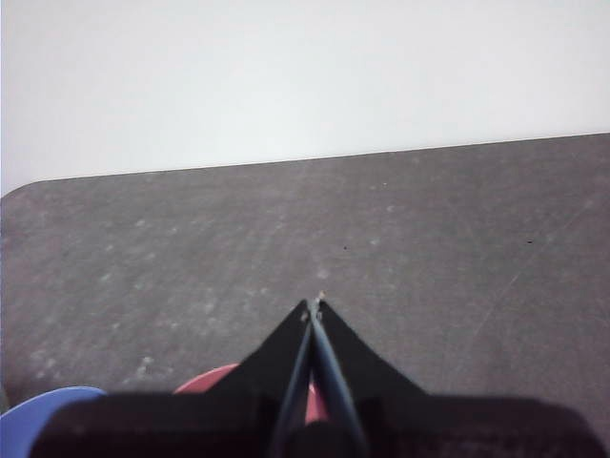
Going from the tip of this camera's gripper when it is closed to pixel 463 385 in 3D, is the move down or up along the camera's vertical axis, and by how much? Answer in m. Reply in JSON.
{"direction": "down", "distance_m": 0.113}

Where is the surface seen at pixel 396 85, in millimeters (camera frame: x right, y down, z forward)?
(143, -241, 731)

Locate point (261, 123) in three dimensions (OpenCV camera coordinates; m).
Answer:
(-0.096, -0.196, 0.810)

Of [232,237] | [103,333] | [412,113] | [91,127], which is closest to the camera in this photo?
[103,333]

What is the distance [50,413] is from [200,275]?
0.254 metres

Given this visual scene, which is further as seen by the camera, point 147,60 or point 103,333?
point 147,60

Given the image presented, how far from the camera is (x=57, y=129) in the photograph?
89.3 cm

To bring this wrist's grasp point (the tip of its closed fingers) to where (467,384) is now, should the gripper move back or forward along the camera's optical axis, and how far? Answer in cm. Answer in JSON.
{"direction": "forward", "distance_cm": 24.7}

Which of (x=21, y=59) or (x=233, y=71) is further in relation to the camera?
(x=21, y=59)

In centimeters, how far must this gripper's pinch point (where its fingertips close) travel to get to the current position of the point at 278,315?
36.9

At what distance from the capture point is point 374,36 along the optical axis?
0.695m

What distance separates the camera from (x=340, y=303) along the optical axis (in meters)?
0.490

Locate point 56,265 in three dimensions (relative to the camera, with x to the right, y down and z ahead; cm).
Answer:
(-39.1, 5.8, 66.0)

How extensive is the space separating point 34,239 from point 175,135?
31.0cm

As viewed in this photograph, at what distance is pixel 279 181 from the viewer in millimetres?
770

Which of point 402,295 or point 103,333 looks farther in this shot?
point 103,333

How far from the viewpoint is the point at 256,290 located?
535 millimetres

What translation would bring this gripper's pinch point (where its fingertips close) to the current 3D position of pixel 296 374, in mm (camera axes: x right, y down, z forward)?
(-3, 6, -41)

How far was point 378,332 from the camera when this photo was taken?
445mm

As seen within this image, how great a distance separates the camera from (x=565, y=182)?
0.610 meters

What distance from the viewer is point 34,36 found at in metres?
0.792

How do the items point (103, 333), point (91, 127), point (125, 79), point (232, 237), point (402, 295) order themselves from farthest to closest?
1. point (91, 127)
2. point (125, 79)
3. point (232, 237)
4. point (103, 333)
5. point (402, 295)

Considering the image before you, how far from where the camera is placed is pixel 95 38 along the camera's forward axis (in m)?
0.777

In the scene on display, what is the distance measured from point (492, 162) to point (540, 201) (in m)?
0.134

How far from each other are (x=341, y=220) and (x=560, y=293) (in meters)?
0.293

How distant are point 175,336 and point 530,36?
2.166 ft

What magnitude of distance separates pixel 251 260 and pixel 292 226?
0.087 meters
